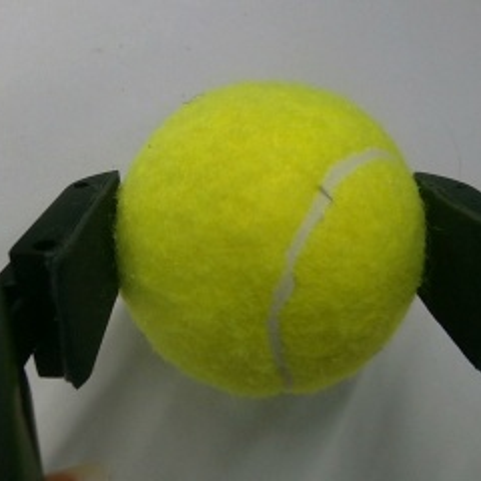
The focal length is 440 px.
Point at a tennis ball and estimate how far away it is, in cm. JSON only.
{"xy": [269, 223], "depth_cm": 6.2}
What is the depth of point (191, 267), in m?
0.065
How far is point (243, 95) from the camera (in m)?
0.074
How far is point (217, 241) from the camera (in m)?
0.063
